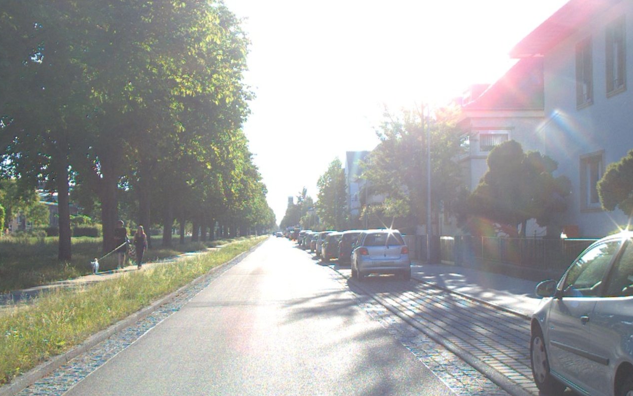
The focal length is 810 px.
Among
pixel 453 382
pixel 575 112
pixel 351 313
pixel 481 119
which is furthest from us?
pixel 481 119

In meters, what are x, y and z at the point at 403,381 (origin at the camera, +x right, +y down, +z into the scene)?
(0.88, 1.76, 8.11)

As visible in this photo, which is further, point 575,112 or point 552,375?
point 575,112

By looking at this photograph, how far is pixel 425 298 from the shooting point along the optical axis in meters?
18.5

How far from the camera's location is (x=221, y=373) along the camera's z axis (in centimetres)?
848

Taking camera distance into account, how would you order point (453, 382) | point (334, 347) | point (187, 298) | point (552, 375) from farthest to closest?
point (187, 298) → point (334, 347) → point (453, 382) → point (552, 375)

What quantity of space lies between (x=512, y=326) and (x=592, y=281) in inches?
243

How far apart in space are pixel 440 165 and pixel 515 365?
96.5 ft

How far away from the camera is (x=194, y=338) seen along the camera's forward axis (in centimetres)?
1148

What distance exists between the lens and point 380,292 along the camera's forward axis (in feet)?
67.8

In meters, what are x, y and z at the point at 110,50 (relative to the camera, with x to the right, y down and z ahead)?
(-5.07, -3.46, 19.95)

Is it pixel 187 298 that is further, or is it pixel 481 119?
pixel 481 119

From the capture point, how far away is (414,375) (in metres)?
8.52

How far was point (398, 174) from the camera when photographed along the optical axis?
39817mm

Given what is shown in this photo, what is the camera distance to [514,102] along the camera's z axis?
41.5 meters

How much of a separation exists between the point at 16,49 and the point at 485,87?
29.9 m

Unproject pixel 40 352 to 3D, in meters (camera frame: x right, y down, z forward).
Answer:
(-3.19, 1.69, 9.25)

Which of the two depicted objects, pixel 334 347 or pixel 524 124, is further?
pixel 524 124

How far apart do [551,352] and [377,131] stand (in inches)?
1386

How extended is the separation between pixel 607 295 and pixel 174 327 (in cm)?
845

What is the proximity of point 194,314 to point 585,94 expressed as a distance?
1608 centimetres

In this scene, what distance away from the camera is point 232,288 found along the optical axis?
22.6 metres

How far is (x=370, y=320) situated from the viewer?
14.0 m
